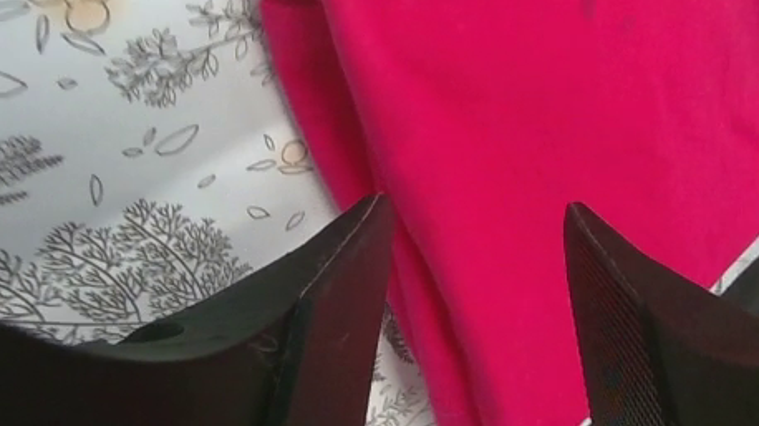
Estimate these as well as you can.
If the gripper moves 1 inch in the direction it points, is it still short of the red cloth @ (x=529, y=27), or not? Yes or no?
Yes
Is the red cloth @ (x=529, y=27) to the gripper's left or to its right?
My answer: right.
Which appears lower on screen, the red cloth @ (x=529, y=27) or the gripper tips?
In the image, the gripper tips appear lower than the red cloth @ (x=529, y=27).
